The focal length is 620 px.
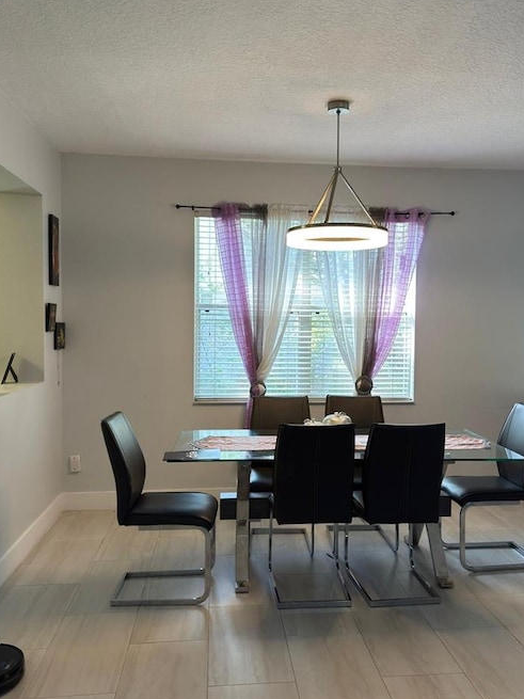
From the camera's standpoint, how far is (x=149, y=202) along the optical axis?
467 cm

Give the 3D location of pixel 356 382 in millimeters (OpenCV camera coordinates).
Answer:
(735, 255, 4804)

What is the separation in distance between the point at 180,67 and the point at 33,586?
2742 mm

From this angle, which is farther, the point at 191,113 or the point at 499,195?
the point at 499,195

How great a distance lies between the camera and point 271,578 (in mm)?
3434

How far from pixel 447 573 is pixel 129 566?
1.79m

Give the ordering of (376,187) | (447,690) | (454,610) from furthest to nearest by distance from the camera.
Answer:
(376,187), (454,610), (447,690)

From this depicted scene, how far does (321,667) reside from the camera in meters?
2.56

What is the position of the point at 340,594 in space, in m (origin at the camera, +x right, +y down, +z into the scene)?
(0.41, 1.27, 3.22)

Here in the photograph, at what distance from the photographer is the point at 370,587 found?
3.30m

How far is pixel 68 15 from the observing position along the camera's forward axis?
8.09ft

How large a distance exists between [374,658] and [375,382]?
2.55 meters

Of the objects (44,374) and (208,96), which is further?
(44,374)

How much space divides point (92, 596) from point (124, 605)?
0.23 m

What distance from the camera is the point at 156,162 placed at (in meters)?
4.66

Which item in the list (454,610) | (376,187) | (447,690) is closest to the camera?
(447,690)

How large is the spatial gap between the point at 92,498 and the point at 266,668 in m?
2.51

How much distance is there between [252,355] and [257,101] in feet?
6.24

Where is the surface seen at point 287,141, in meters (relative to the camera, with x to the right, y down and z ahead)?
(0.17, -1.39, 4.18)

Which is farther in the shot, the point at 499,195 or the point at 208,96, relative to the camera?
the point at 499,195

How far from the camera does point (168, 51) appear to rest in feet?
9.14

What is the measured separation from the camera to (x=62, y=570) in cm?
358

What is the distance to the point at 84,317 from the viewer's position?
4.66 meters
